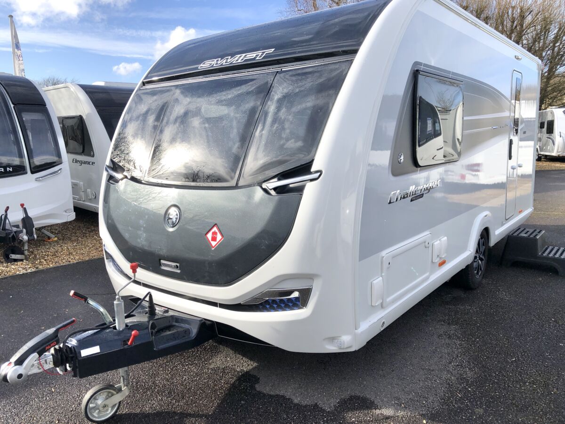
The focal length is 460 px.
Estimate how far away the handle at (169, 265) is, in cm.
291.0
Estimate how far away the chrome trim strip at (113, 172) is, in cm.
348.4
